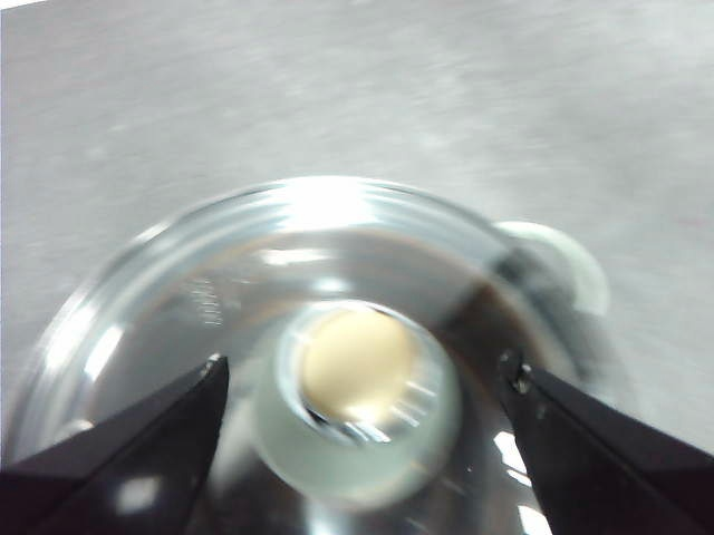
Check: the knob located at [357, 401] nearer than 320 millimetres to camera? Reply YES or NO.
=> YES.
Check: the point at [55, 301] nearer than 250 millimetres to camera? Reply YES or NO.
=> NO.
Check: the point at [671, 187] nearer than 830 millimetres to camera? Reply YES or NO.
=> YES.
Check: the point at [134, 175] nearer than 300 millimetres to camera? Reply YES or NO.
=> NO.
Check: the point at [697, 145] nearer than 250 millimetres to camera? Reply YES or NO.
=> NO.
